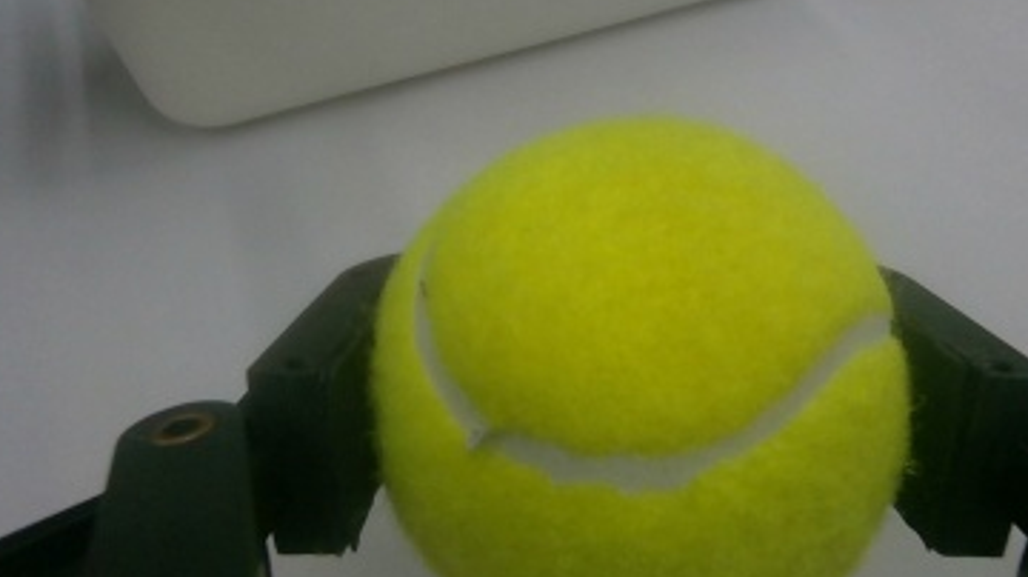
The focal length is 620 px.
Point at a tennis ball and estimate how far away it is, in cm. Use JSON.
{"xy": [641, 384], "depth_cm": 6.3}
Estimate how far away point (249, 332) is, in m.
0.154
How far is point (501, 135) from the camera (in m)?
0.204
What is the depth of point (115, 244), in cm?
16.8
